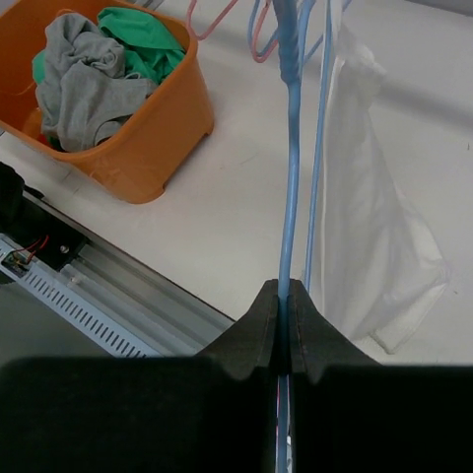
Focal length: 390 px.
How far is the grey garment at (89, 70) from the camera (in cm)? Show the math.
True span ~ 16.4 cm
Opposite edges: (42, 121), (117, 42)
Span in the image = sqrt((117 - 42)**2 + (121 - 42)**2) = 109 px
Distance = focal length * true span / span in the image = 390 * 16.4 / 109 = 58.7 cm
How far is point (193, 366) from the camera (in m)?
0.034
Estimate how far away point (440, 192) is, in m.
0.582
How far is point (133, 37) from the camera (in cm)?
58.5
